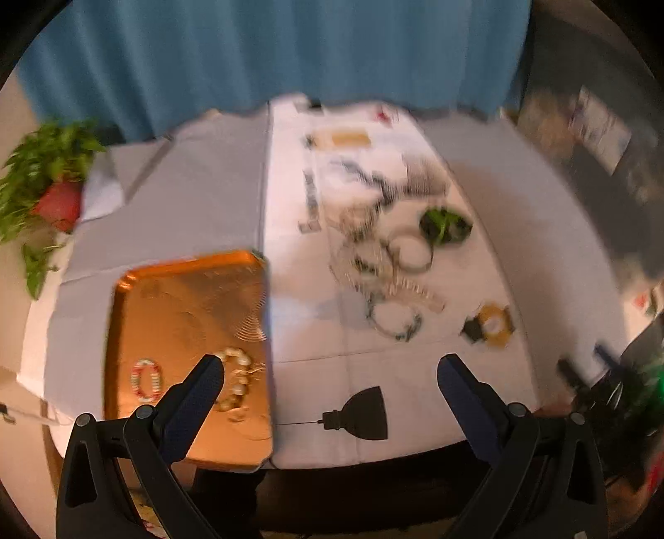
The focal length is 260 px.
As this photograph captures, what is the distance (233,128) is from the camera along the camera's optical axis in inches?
18.87

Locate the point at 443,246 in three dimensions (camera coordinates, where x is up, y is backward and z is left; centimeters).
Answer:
(4.6, -31.5, -15.0)

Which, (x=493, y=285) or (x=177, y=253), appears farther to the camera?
(x=177, y=253)

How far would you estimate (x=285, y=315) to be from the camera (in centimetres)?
28.1

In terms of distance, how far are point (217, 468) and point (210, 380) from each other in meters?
0.191

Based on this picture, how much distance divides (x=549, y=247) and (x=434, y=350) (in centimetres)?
29.3

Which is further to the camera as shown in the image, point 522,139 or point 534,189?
point 522,139

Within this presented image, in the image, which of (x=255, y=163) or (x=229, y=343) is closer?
(x=229, y=343)

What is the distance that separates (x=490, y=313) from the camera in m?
0.270

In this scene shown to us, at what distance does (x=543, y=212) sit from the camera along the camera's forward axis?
1.135ft

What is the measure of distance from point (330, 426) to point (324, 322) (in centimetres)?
11.1

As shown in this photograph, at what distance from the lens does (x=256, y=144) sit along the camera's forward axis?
17.36 inches

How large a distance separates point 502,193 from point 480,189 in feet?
0.166

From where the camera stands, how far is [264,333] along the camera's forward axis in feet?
0.865

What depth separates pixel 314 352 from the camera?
10.25 inches

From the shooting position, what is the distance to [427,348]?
0.257m

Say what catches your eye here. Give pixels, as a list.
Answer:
- potted plant [46,183]

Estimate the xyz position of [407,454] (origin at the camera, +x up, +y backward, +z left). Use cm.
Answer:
(-17.5, -20.8, -7.8)
